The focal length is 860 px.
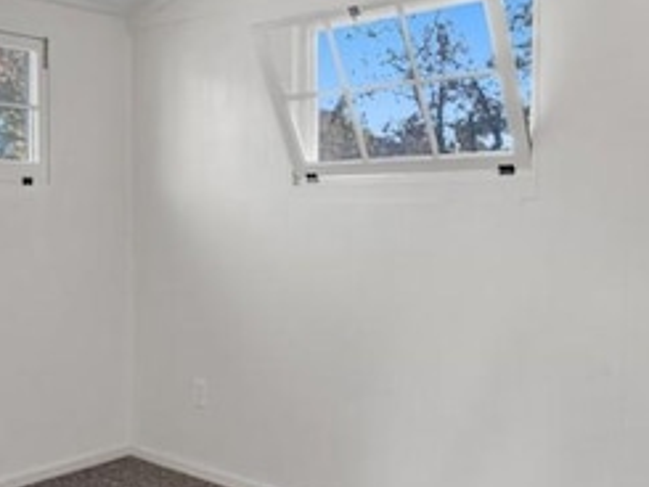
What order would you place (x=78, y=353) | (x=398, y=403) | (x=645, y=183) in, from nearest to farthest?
(x=645, y=183), (x=398, y=403), (x=78, y=353)

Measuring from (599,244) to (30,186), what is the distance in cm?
211

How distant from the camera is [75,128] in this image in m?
3.58

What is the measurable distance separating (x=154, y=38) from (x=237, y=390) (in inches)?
61.2

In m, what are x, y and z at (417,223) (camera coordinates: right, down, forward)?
(0.29, -0.06, 2.98)

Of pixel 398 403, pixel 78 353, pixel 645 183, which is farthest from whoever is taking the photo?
pixel 78 353

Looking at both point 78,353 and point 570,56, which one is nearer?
point 570,56

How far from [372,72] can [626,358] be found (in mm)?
1241

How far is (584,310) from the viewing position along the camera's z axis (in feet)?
8.71

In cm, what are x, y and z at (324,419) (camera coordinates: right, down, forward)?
(-1, 66, 321)

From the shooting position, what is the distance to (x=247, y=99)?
11.2 ft

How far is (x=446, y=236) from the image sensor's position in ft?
9.56

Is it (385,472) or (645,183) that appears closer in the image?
(645,183)

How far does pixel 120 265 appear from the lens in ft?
12.5

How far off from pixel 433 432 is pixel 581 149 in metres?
1.01

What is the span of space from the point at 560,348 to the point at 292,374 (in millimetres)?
1029

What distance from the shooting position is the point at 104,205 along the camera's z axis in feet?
12.2

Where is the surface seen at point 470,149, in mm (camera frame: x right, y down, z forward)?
(444, -291, 2890)

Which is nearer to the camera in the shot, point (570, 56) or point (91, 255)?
point (570, 56)

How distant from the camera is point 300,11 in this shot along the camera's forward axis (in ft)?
10.6

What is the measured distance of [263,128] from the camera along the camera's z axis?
337cm

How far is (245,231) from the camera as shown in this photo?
3428mm

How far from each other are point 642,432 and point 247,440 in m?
1.50
